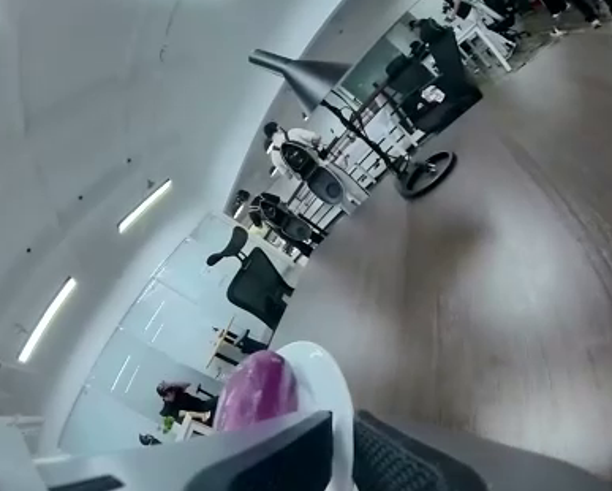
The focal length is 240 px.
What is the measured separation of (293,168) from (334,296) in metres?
2.337

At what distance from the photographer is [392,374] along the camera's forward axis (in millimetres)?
240

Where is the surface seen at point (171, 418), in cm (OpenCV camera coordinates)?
(-141.9, 161.3, 187.7)

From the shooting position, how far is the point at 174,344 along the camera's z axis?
12.925 ft

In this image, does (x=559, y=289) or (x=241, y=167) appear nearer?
(x=559, y=289)

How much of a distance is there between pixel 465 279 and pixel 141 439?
461.6 cm

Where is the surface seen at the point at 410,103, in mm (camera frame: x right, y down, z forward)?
(1186, -1782, 2656)

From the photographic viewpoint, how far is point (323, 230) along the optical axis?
15.418ft

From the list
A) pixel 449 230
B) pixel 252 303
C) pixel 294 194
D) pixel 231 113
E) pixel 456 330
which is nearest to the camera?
pixel 456 330

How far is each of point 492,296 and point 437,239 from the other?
0.159 meters

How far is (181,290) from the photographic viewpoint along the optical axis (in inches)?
174.97

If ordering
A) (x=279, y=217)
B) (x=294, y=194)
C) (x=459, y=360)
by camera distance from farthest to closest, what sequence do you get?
(x=294, y=194) > (x=279, y=217) > (x=459, y=360)

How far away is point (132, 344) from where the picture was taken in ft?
12.002

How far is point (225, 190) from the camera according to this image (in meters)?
5.418

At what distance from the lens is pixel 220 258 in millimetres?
1545

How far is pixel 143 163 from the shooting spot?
4114 mm

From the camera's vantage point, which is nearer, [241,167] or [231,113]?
[231,113]

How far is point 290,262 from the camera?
196.11 inches

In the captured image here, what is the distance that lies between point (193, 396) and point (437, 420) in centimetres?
387.9

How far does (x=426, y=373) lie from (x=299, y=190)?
4.777 m

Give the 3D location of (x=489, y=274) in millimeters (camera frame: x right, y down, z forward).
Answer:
(195, 23, 210)

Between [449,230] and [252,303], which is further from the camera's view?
[252,303]

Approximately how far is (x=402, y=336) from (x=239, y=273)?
4.859 feet
